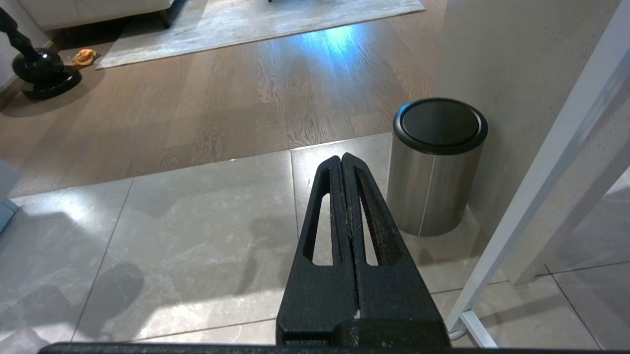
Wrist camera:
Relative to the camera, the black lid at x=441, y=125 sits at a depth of 700 mm.
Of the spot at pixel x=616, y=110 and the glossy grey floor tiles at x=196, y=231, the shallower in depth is the spot at pixel x=616, y=110.
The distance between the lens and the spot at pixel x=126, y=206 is 1046 mm.
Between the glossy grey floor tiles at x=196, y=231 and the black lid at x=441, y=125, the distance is 735 mm.
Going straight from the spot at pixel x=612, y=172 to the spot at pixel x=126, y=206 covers 1225 mm.
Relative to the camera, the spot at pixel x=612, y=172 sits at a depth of 475 mm.
